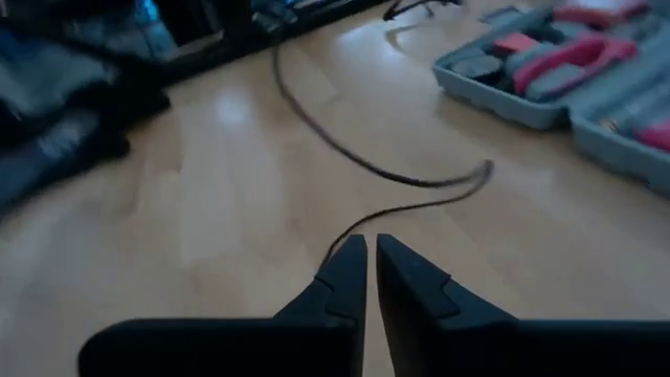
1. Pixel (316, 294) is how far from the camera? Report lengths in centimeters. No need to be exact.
7 centimeters
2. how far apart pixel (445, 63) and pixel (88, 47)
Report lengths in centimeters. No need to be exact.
46 centimeters
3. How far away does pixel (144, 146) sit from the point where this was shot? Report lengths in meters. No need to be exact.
0.39 meters
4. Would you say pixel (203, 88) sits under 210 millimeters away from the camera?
no
